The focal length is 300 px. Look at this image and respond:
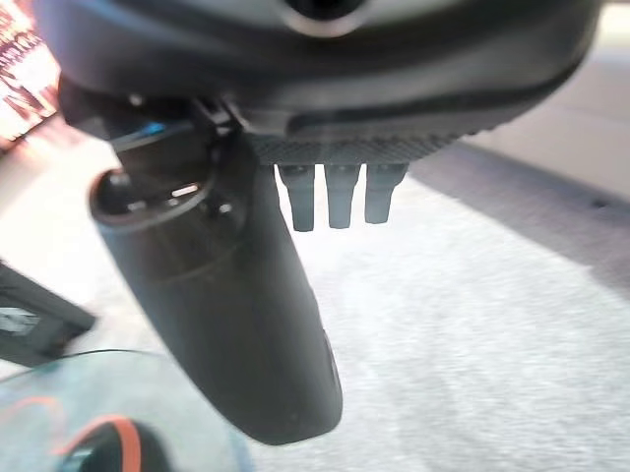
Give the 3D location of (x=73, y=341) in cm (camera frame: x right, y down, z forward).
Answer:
(-70.5, 28.6, 87.4)

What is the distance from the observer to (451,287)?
621 mm

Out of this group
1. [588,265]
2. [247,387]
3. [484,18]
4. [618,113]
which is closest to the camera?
[484,18]

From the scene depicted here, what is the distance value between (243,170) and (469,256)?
2.266 feet

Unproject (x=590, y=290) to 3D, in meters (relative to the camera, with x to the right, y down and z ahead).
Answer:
(0.486, 0.081, 0.516)

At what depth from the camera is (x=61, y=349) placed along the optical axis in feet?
2.79

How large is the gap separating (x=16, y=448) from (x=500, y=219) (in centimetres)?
91.2

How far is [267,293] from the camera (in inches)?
2.54

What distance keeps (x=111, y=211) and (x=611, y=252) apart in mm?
763

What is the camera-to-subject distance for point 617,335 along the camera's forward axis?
0.46 meters

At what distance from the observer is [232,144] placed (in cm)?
5.8

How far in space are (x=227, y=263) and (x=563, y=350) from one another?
24.40 inches

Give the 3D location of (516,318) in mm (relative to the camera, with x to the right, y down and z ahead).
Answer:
(368, 133, 537)

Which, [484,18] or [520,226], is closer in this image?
[484,18]

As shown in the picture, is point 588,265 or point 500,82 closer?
point 500,82

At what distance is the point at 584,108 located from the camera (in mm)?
467

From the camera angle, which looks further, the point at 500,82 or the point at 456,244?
the point at 456,244

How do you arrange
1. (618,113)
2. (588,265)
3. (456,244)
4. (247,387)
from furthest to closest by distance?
1. (456,244)
2. (588,265)
3. (618,113)
4. (247,387)

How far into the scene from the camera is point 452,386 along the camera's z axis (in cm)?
50.9

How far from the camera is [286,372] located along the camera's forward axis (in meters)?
0.07

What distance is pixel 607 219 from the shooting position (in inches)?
22.91

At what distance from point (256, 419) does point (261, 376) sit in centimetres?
1.4

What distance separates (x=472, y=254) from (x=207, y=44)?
709mm
